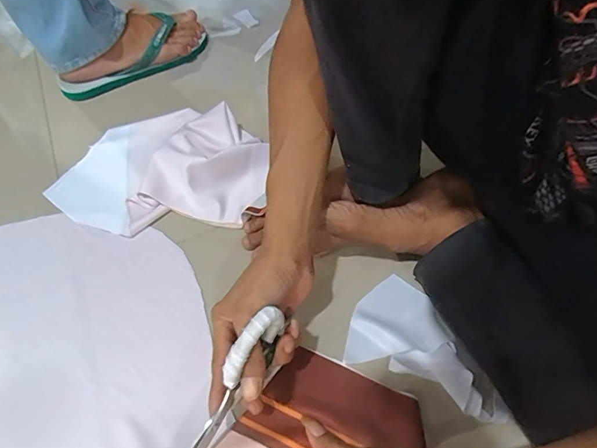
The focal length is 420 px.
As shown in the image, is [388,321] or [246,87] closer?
[388,321]

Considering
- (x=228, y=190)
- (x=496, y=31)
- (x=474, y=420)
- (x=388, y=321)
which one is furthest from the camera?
(x=228, y=190)

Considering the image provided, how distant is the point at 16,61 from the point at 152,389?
739 mm

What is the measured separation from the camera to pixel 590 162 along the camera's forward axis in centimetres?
26.0

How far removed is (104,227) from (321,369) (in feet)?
1.045

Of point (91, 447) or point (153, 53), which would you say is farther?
point (153, 53)

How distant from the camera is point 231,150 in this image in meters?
0.559

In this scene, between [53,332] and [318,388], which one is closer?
[318,388]

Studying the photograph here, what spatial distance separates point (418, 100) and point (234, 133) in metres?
0.303

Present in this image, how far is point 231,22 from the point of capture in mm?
814

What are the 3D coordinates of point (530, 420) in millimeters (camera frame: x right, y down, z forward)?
(183, 155, 331)

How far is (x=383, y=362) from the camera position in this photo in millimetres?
409

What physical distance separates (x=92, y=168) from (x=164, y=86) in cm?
21.6

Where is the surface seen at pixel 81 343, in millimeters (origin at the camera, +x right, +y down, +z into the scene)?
(-227, 125, 440)

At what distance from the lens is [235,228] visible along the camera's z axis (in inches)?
20.10

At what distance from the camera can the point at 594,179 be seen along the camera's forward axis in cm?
26.8

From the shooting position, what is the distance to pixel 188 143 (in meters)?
0.552

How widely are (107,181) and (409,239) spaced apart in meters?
0.408

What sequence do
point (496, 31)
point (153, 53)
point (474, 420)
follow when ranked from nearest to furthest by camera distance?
point (496, 31), point (474, 420), point (153, 53)

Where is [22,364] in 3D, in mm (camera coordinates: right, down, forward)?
(-276, 141, 422)

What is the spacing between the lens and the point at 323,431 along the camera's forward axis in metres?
0.365

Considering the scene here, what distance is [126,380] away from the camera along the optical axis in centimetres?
41.7

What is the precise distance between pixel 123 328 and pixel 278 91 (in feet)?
0.967
